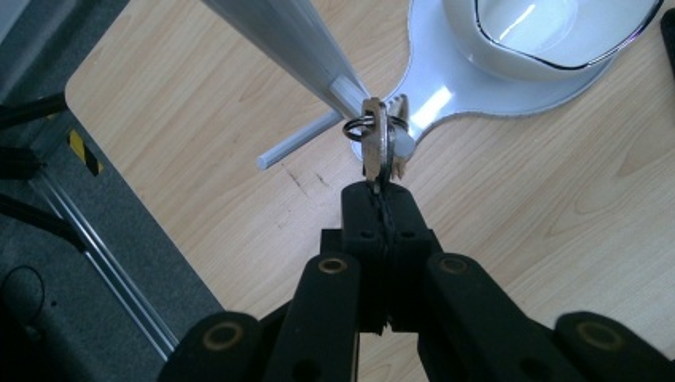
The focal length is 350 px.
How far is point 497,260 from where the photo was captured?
294mm

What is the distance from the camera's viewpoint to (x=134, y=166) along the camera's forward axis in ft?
1.26

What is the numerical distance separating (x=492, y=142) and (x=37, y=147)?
1.53 metres

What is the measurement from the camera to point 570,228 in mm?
281

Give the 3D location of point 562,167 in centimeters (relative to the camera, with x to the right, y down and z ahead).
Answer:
(18.5, -1.9, 28.2)

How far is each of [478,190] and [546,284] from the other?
3.73 inches

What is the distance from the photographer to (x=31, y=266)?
1238mm

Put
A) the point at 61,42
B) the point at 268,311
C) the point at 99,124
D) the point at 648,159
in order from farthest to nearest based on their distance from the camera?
the point at 61,42
the point at 99,124
the point at 268,311
the point at 648,159

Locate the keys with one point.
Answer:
(381, 144)

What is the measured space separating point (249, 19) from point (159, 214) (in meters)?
0.33

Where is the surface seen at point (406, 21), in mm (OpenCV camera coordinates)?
(62, -154, 311)

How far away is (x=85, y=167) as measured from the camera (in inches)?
46.23

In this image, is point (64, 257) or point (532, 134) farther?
point (64, 257)

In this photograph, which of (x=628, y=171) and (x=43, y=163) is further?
(x=43, y=163)

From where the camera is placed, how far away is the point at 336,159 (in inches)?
12.87

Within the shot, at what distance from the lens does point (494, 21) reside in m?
0.28

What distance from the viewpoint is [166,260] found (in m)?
1.10

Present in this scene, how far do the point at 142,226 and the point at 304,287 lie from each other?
1.23m
